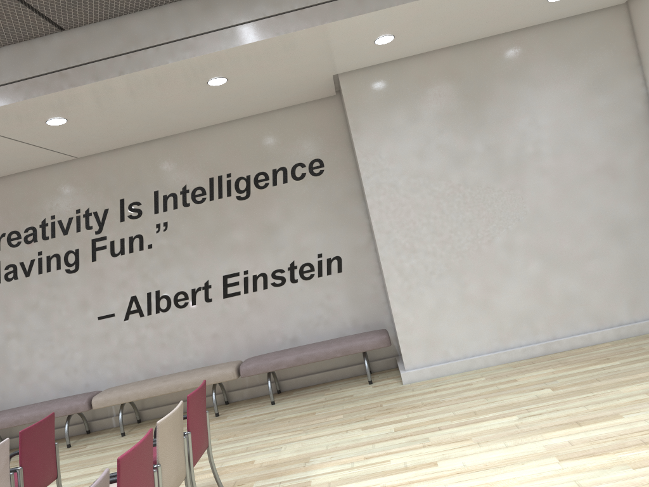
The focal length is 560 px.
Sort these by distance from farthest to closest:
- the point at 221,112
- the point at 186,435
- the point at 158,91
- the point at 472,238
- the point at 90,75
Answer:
the point at 221,112 → the point at 472,238 → the point at 158,91 → the point at 90,75 → the point at 186,435

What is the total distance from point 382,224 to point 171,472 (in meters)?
3.60

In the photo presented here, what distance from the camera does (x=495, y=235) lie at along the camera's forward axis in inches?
243

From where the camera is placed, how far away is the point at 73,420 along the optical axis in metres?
7.37

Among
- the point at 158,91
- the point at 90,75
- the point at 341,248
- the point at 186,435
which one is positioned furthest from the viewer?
the point at 341,248

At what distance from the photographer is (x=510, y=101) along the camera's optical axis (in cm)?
614

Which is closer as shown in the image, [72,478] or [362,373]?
[72,478]

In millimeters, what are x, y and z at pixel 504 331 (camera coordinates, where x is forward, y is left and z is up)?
(6169, -1972, -958)

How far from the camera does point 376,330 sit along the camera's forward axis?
6906 mm

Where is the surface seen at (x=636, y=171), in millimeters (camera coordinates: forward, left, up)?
(6064, -3361, 782)

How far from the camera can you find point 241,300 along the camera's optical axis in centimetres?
721

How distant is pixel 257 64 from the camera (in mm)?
5337

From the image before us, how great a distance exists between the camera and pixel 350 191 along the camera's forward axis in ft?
23.3

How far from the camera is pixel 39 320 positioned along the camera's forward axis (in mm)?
7381

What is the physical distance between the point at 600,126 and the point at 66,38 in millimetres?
5388

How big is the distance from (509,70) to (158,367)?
557cm

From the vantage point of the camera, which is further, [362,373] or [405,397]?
[362,373]

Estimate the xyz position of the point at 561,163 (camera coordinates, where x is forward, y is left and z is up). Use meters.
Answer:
(6.11, -2.57, 0.88)

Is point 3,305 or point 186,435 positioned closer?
point 186,435

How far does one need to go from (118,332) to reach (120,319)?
168 millimetres

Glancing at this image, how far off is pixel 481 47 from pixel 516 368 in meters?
3.47

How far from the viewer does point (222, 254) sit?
23.7 ft

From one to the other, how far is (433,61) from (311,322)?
344cm
